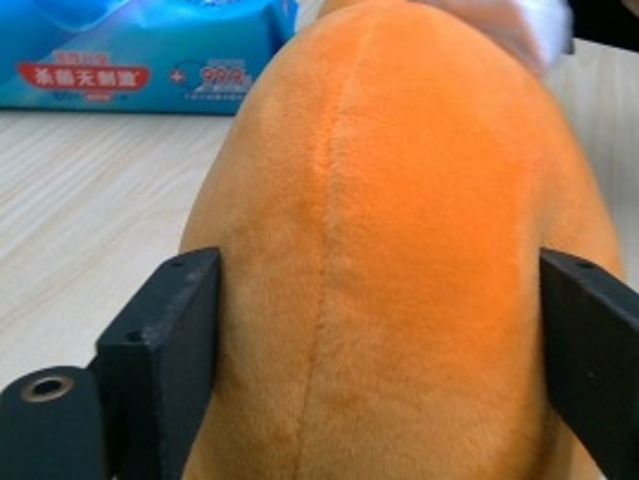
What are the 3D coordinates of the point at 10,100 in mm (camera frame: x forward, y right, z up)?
(264, -157, 70)

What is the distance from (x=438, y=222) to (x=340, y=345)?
0.03 m

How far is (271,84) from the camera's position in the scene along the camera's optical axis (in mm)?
101

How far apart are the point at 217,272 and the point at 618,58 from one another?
1.421ft

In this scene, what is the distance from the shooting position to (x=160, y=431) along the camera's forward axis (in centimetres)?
6.6

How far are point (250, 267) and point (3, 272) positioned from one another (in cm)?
15.6

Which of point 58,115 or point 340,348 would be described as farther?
point 58,115

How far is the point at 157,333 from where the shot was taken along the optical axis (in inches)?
2.58

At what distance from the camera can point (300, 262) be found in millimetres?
81

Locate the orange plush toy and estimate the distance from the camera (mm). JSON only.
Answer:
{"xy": [395, 274], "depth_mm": 79}

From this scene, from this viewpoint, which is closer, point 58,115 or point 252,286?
point 252,286

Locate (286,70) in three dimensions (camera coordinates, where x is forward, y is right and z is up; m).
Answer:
(0.100, -0.006, 0.033)

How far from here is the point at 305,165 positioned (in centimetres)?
8.6

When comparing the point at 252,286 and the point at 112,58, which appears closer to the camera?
the point at 252,286

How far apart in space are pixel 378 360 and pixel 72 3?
0.24 m

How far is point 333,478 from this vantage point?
2.90 inches

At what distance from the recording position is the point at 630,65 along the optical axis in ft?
1.30

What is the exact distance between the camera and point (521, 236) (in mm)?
87
